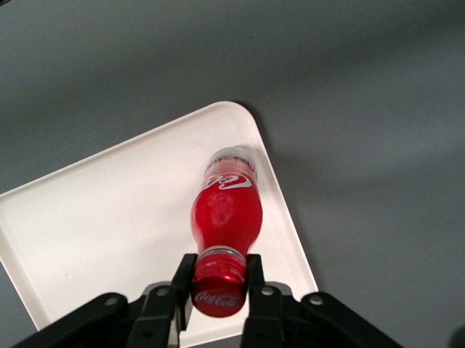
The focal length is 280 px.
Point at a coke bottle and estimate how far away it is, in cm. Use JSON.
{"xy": [226, 217], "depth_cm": 16.2}
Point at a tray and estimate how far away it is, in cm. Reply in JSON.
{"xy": [110, 239], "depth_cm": 33.9}
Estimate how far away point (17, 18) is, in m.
0.307
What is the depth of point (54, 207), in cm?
34.0
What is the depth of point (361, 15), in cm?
26.9
